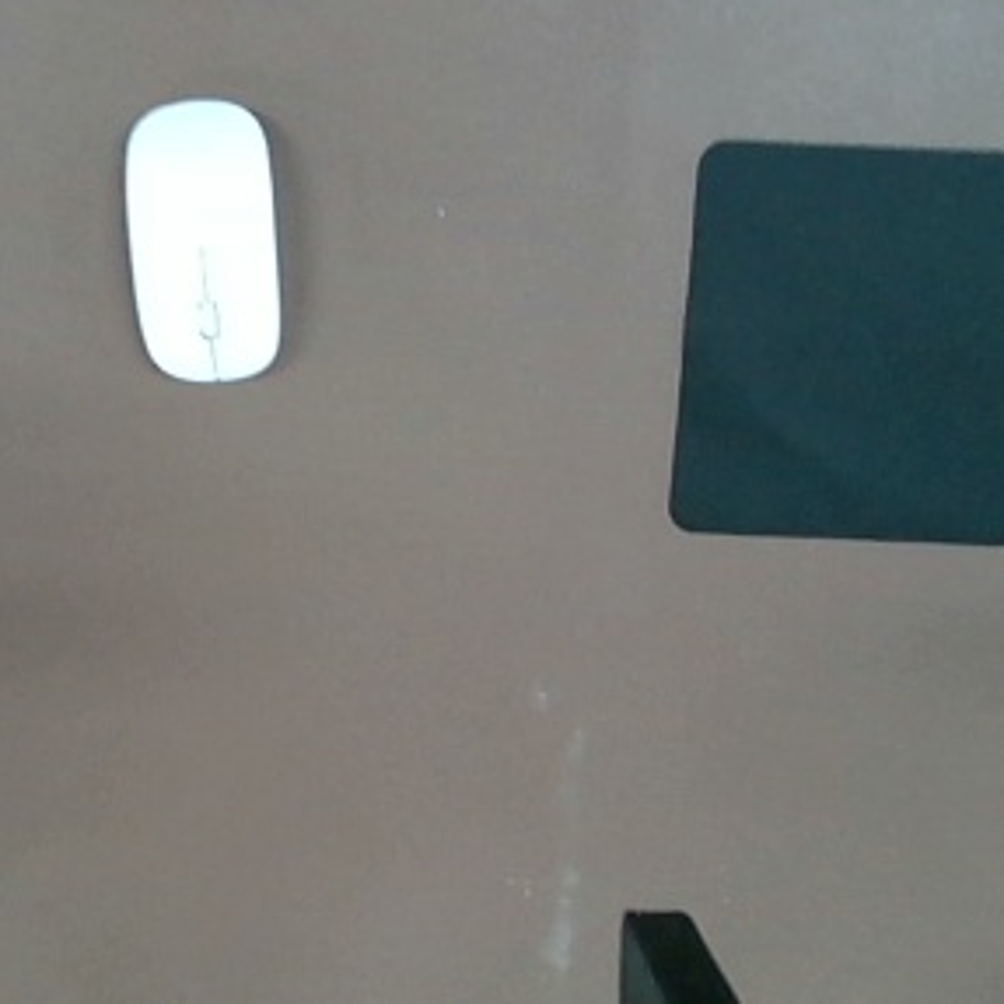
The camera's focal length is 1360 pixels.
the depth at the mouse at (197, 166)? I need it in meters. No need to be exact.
0.54 m

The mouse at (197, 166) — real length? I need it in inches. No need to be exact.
4 in

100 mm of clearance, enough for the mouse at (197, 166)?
Yes

